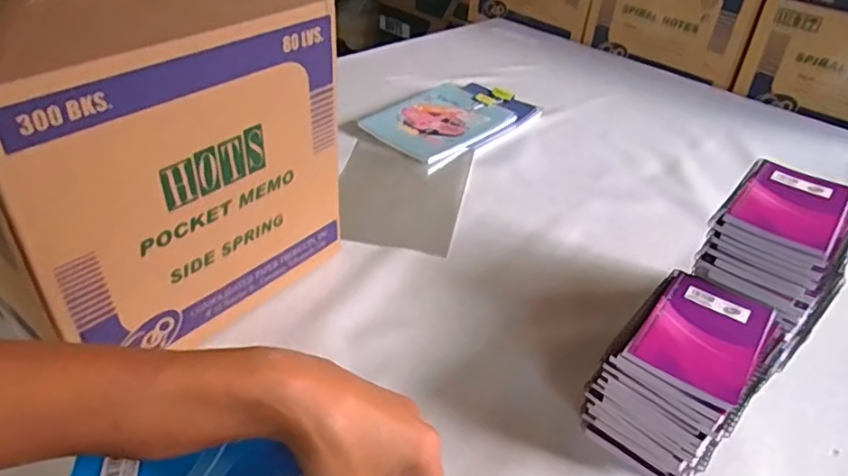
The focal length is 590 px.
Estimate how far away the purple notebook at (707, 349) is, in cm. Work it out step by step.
Edge pixels: (648, 313), (757, 367)
Actual size ≈ 9.7 cm
Apparent size = √((757 - 648)² + (367 - 313)²) = 122 px
Distance from the camera = focal length × actual size / apparent size = 590 × 9.7 / 122 = 46.9 cm
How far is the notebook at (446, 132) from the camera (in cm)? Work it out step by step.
Edge pixels: (357, 124), (516, 118)
Actual size ≈ 25.5 cm
Apparent size = √((516 - 357)² + (124 - 118)²) = 159 px
Distance from the camera = focal length × actual size / apparent size = 590 × 25.5 / 159 = 94.6 cm
